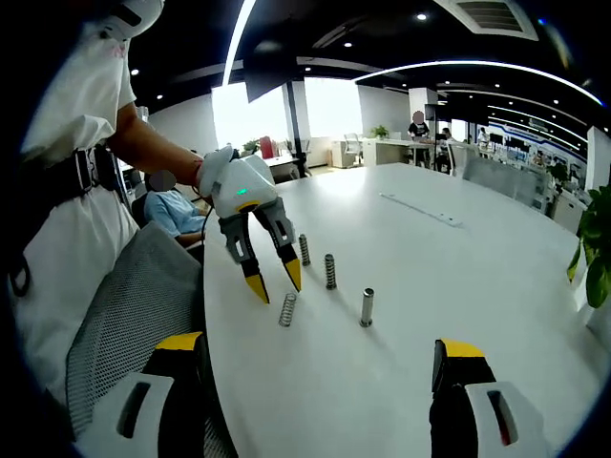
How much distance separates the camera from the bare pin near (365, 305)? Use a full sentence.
The bare pin near (365, 305) has a depth from the camera of 8.7in.
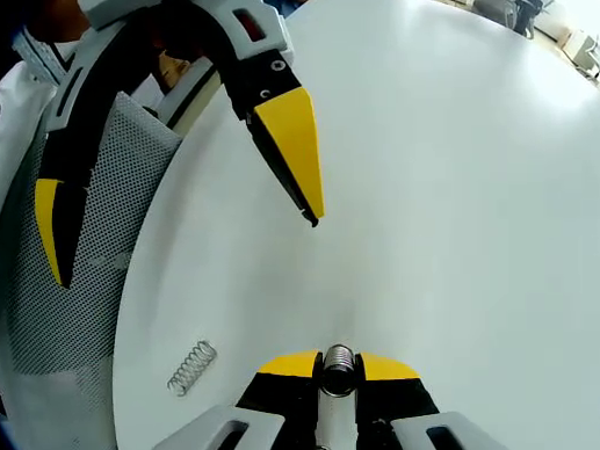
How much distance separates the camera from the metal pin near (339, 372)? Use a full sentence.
The metal pin near (339, 372) has a depth from the camera of 3.4in.
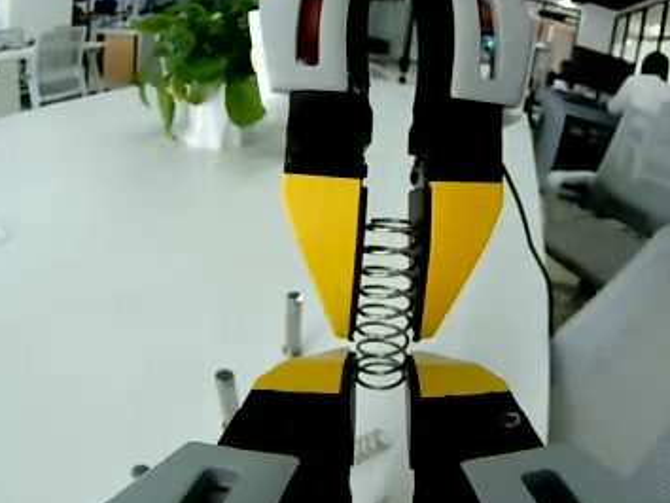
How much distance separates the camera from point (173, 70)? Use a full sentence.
Point (173, 70) has a depth from the camera of 23.0in.
